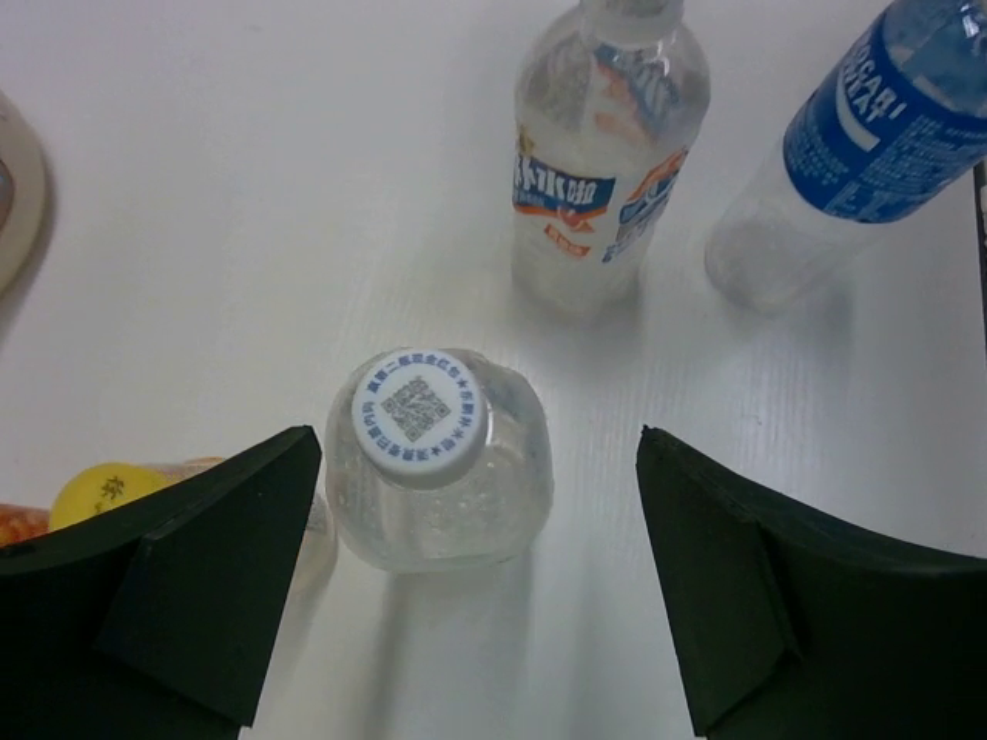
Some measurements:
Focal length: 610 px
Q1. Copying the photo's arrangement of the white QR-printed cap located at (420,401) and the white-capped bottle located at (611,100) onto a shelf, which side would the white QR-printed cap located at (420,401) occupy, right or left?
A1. left

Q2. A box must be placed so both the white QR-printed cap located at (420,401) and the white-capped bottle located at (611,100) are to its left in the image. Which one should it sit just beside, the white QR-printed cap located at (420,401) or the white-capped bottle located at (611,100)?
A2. the white-capped bottle

